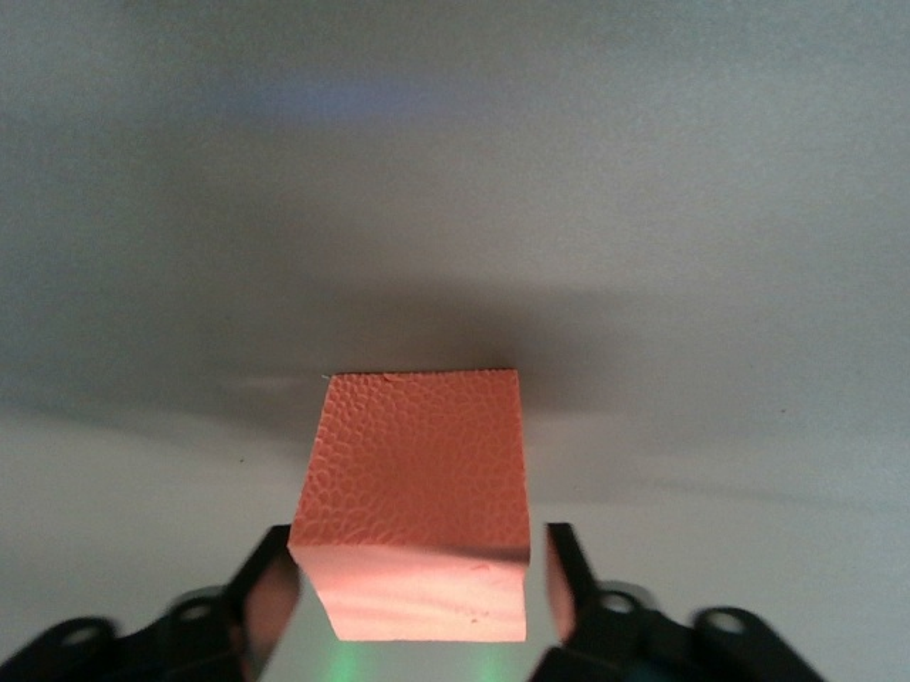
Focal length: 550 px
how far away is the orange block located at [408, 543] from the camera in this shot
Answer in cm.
It's 14.0 cm away.
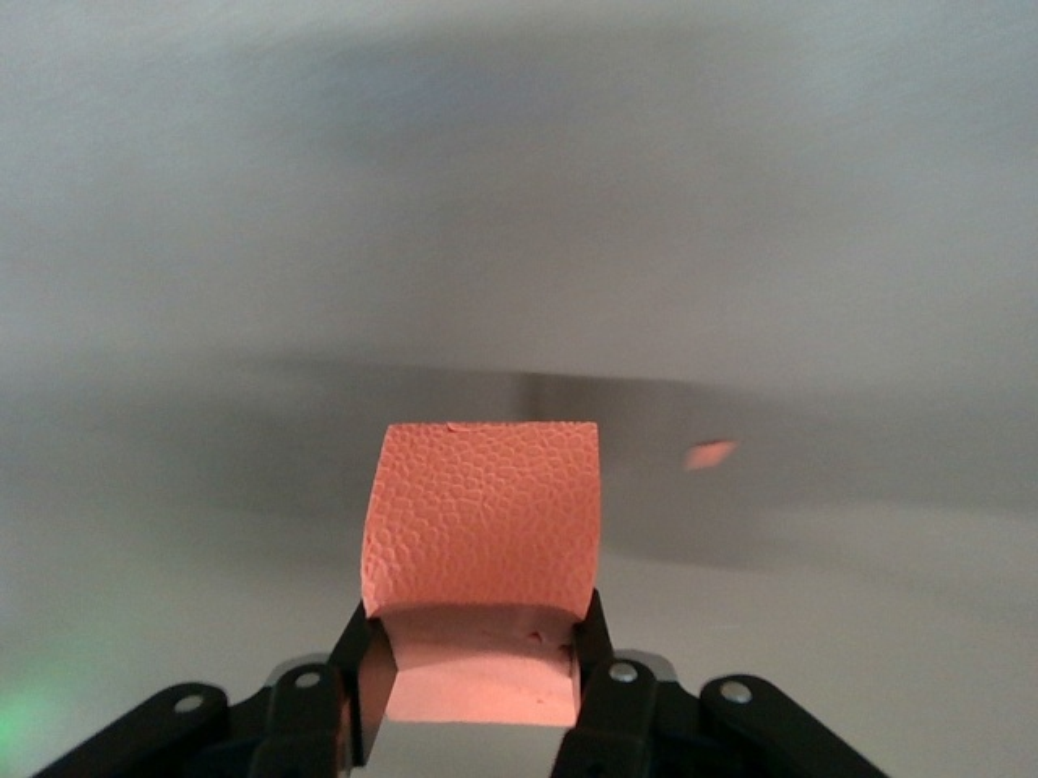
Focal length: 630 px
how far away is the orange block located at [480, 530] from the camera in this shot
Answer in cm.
It's 16.2 cm away.
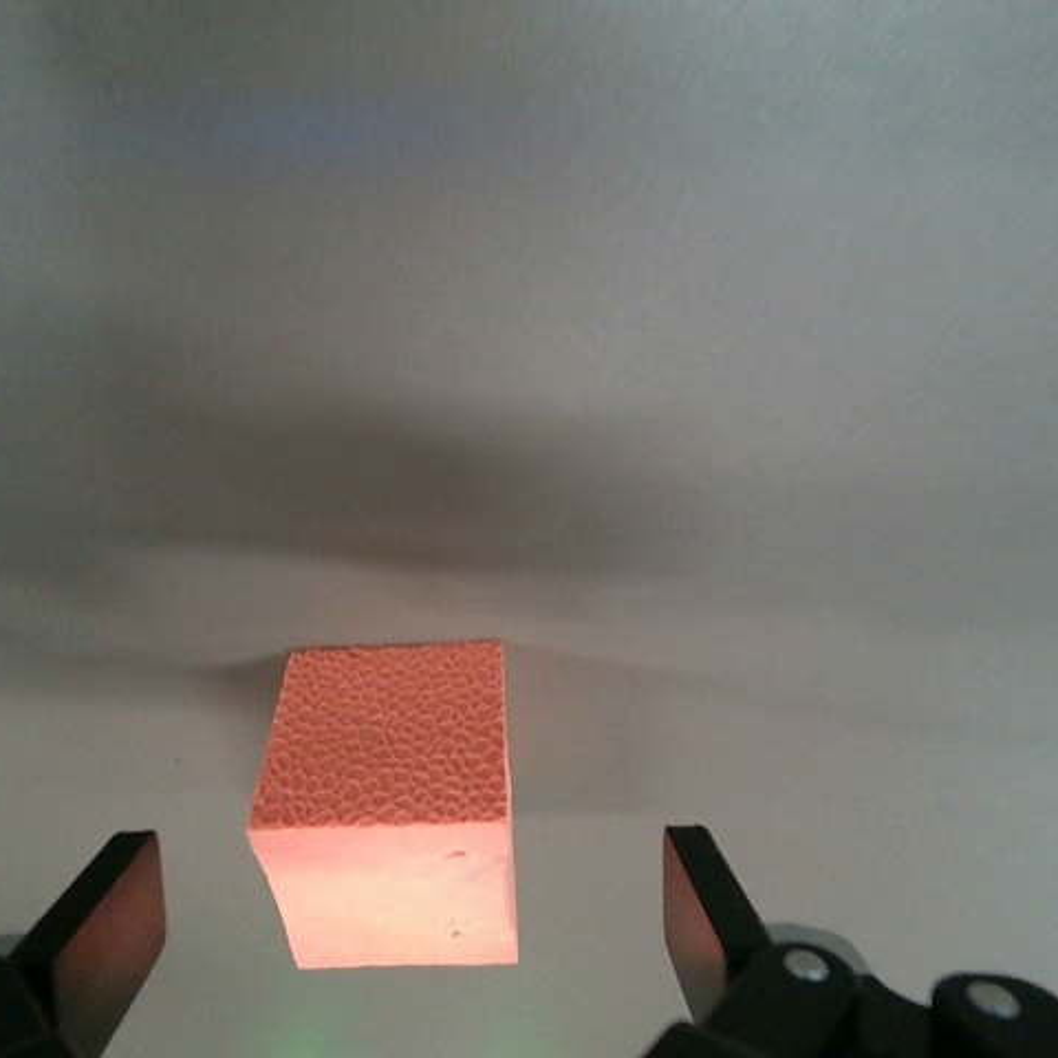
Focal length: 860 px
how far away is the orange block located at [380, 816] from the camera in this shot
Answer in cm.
It's 20.3 cm away.
